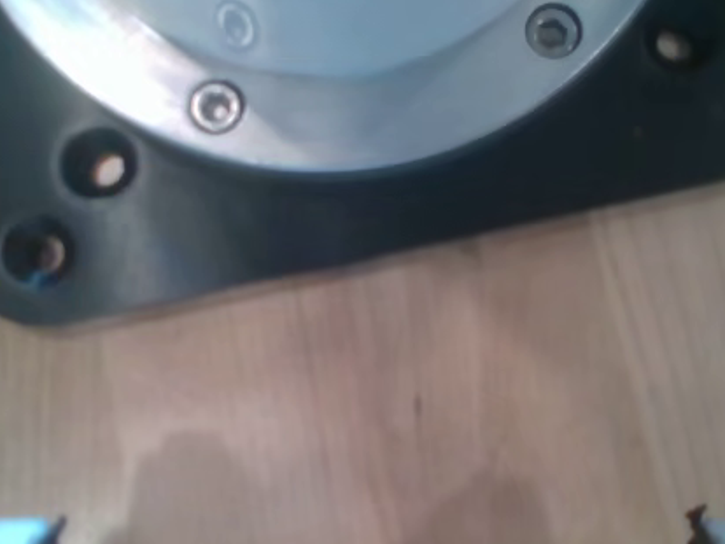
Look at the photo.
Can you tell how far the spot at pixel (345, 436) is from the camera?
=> 6.8 in.
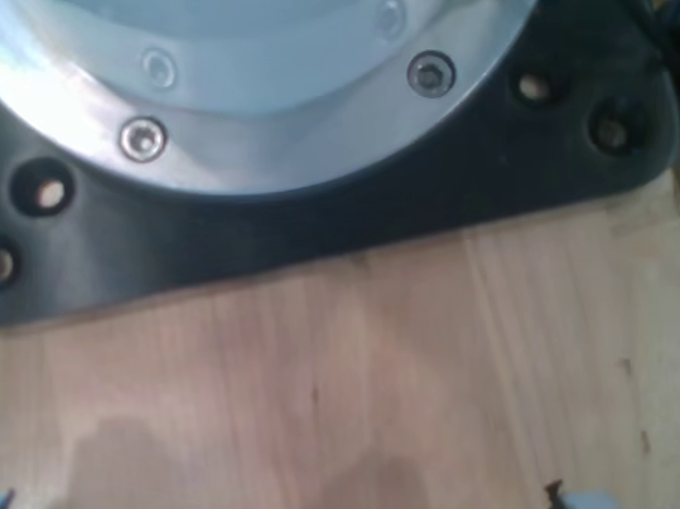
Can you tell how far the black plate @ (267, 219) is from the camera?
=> 6.4 in.
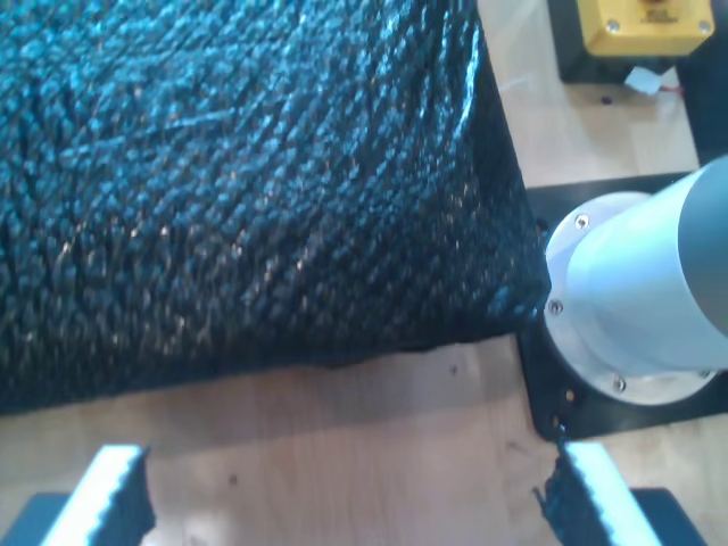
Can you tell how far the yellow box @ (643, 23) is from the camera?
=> 15.9 in.
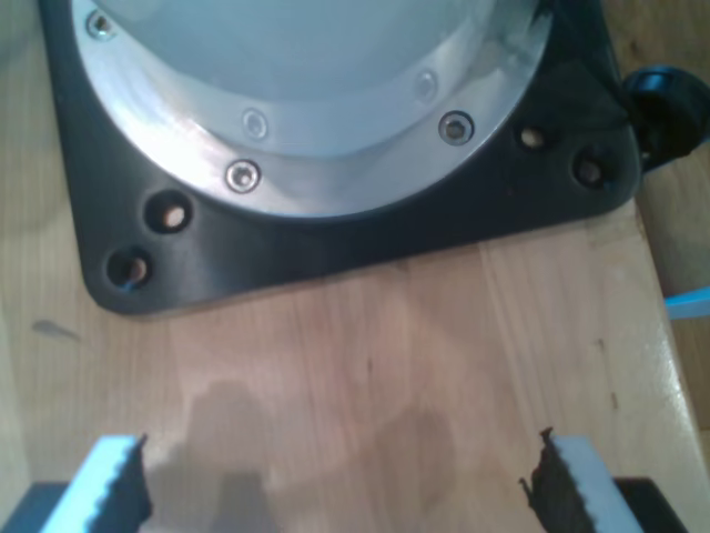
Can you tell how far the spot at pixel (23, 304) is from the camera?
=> 7.0 in.
